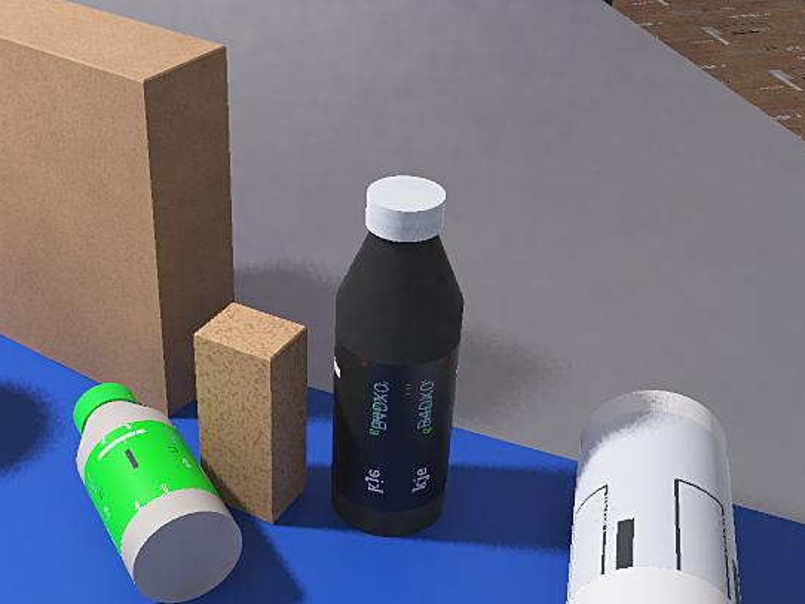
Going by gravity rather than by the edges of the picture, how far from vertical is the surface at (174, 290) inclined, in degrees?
0

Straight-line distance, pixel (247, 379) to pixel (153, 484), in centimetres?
5.7

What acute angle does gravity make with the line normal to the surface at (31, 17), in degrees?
0

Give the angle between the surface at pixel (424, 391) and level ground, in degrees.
90

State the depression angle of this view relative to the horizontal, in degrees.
32

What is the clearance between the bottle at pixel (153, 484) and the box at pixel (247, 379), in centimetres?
0.4

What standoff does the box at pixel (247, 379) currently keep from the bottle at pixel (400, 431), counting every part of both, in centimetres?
1.2

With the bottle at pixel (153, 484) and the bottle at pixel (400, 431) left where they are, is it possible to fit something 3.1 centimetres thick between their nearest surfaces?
Yes.

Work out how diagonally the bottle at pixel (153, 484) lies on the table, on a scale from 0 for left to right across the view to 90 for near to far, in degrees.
60

